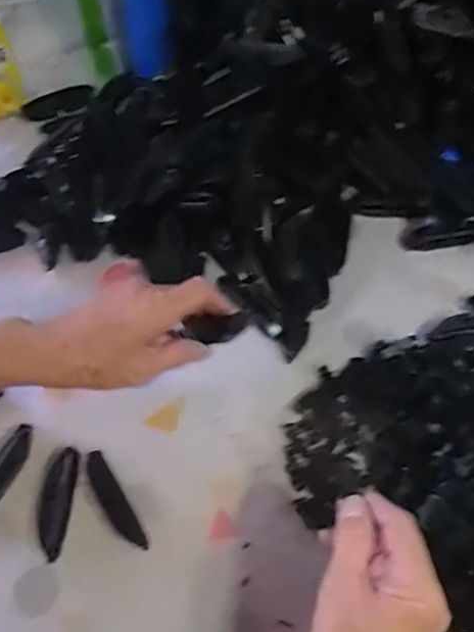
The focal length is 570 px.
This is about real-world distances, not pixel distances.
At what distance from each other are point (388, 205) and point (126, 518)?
1.300 feet

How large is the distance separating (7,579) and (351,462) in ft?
0.872

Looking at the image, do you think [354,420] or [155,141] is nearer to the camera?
[354,420]

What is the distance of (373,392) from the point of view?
46.6 centimetres

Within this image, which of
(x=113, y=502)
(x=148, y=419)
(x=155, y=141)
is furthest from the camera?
(x=155, y=141)

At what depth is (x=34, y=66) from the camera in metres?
0.607

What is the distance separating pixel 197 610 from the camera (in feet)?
1.280

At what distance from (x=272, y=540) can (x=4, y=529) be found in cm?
19.5

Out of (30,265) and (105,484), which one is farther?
(30,265)

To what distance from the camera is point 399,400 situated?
18.03 inches

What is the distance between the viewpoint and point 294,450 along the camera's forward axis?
45.0 cm

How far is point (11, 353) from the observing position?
0.351 metres

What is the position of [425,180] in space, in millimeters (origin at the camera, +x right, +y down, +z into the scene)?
(189, -136, 585)

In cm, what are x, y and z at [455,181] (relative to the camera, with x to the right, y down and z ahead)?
(21.9, -13.6, 58.9)

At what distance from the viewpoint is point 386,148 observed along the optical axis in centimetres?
55.6

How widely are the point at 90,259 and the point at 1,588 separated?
0.918 ft

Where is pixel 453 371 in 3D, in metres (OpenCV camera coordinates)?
(0.172, 0.044, 0.462)

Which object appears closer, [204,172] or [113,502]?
[113,502]

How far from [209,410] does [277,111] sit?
279 mm

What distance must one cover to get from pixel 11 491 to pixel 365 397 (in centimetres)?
28.4

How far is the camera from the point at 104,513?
1.378ft

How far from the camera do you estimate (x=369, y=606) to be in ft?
1.002

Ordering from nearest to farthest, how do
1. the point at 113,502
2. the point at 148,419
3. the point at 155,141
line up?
the point at 113,502 → the point at 148,419 → the point at 155,141
